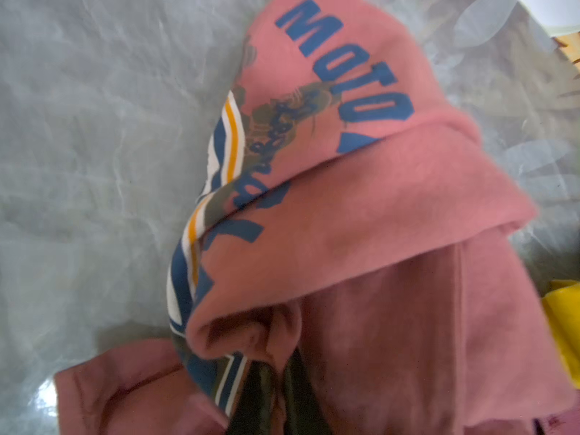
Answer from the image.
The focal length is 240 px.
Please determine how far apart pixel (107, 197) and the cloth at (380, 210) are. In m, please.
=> approx. 0.130 m
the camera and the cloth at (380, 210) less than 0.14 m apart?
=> yep
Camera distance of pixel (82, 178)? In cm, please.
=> approx. 11.7 cm
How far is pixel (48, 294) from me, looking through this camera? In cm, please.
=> approx. 10.5 cm
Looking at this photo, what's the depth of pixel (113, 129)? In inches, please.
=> approx. 5.0 in
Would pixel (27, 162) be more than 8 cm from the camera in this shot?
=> yep
